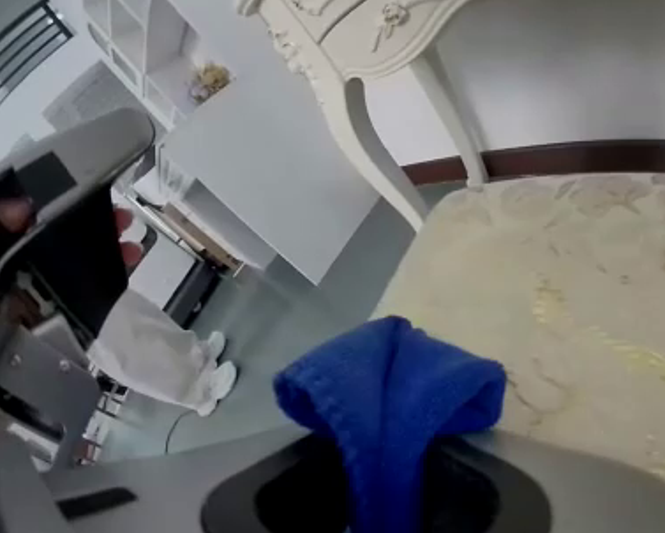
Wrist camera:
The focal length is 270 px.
Would you say the cloth at 387,438 lies more than 3 cm from where the camera is? Answer: Yes.
